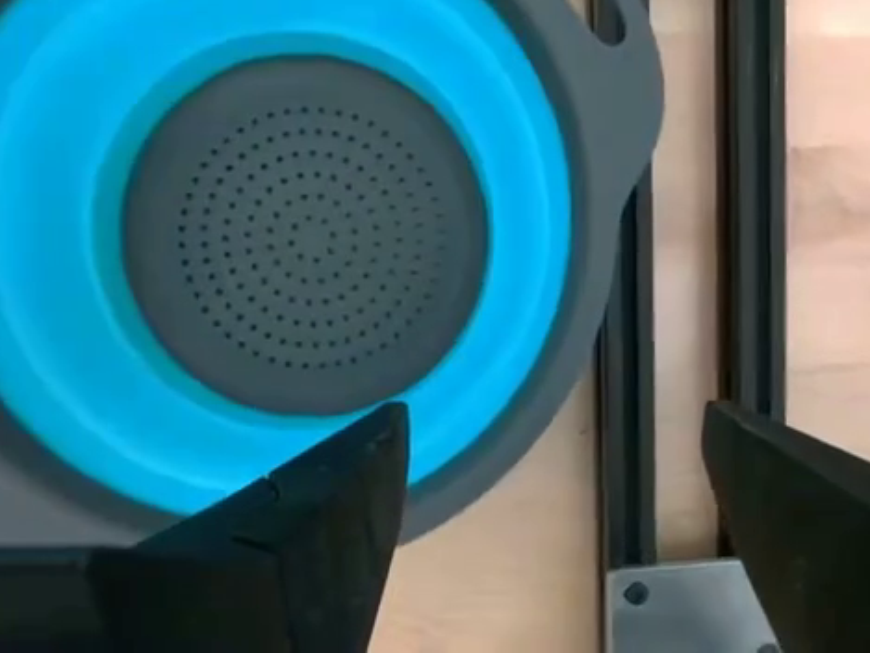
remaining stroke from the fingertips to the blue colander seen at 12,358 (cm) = 6.6
